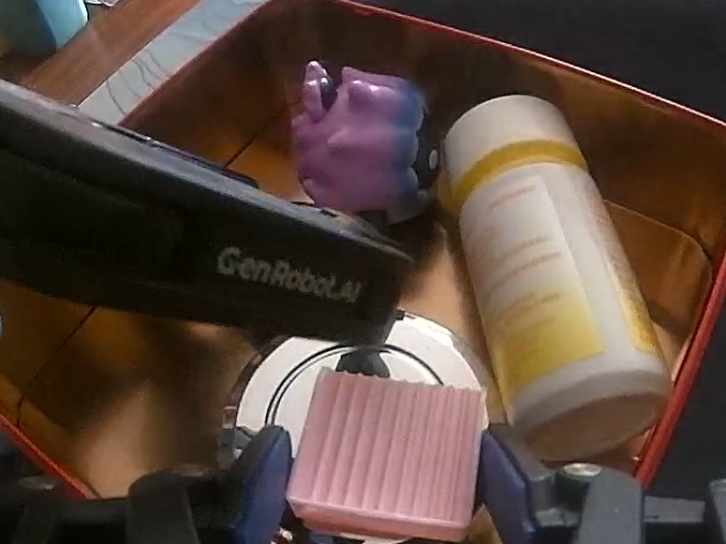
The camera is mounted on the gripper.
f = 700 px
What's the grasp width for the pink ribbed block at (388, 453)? The pink ribbed block at (388, 453): about 3.4 cm.
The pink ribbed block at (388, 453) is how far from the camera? It's roughly 13.1 cm from the lens.
